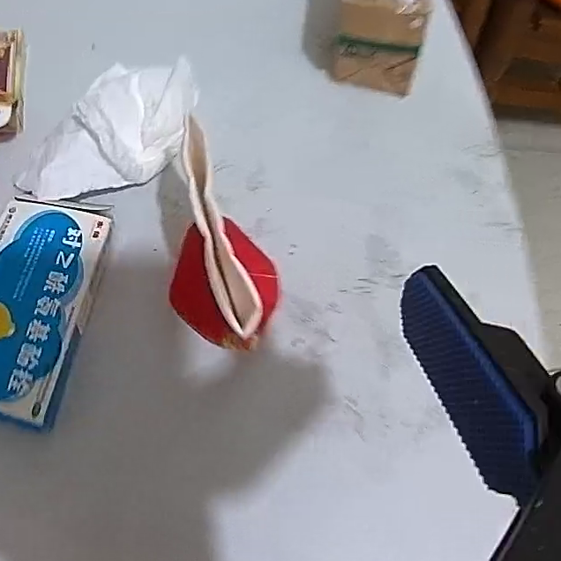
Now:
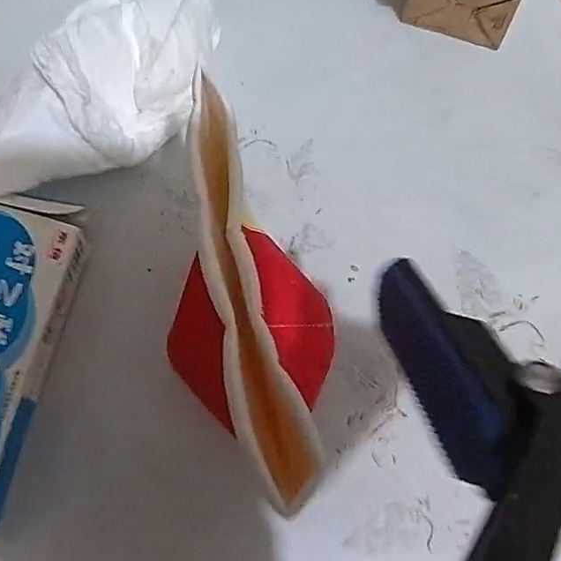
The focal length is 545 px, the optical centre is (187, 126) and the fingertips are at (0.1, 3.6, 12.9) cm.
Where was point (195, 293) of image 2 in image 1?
[187, 263]
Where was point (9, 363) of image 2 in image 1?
[66, 303]
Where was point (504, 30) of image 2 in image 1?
[409, 82]
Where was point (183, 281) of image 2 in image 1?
[178, 256]
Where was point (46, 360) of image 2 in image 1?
[89, 304]
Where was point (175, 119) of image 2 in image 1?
[169, 152]
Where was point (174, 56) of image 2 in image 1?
[168, 108]
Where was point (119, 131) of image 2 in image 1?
[133, 160]
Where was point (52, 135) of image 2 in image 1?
[89, 162]
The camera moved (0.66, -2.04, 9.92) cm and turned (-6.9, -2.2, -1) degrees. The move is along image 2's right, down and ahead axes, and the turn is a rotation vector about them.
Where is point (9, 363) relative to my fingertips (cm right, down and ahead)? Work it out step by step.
Match in image 1: (66, 303)
Lens distortion: too large to triangulate
Depth ≈ 14.5 cm
Right of the camera ≈ -5.3 cm
Down from the camera ≈ 7.1 cm
From the fingertips = (right, down, depth) − fingertips = (-5.3, 7.1, 14.5) − (0.1, 3.6, 12.9) = (-5.4, 3.5, 1.6) cm
If I closed now, would that point be between the fingertips? no
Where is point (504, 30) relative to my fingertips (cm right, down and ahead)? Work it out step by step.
Match in image 1: (409, 82)
Lens distortion: too large to triangulate
Depth ≈ 23.2 cm
Right of the camera ≈ 15.6 cm
Down from the camera ≈ -4.7 cm
From the fingertips = (right, down, depth) − fingertips = (15.6, -4.7, 23.2) − (0.1, 3.6, 12.9) = (15.5, -8.3, 10.3) cm
If I closed now, would that point be between the fingertips? no
